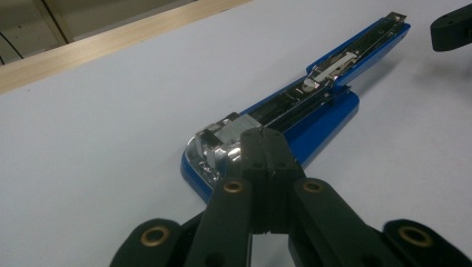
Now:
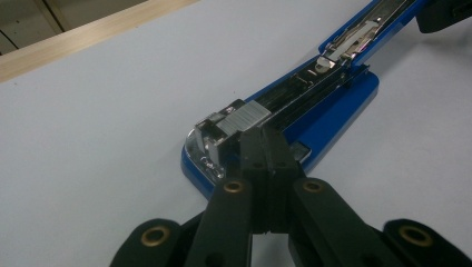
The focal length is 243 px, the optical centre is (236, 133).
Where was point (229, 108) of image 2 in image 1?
[226, 120]
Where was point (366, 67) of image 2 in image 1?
[348, 87]
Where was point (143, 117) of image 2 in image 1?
[146, 125]
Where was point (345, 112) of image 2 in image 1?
[328, 127]
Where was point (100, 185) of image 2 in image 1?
[106, 186]
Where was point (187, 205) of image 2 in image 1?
[185, 205]
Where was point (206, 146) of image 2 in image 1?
[204, 152]
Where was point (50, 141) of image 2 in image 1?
[60, 145]
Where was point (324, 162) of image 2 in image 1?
[308, 171]
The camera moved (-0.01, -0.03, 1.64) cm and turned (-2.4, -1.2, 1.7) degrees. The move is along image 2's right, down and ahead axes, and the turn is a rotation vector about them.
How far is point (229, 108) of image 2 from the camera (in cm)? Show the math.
Same point in image 1: (226, 120)
Lens distortion: small
With the camera's turn undone = (226, 120) rotated by (2.4, 1.2, -1.7) degrees = (231, 110)
Shift in x = 231 - 229 = 2 px, too small to triangulate
Depth: about 10.6 cm
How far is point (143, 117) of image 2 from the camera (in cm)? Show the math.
Same point in image 1: (146, 125)
Lens distortion: small
With the camera's turn undone = (146, 125) rotated by (2.4, 1.2, -1.7) degrees = (151, 117)
Shift in x = 151 - 143 = 8 px, too small to triangulate
Depth: about 15.9 cm
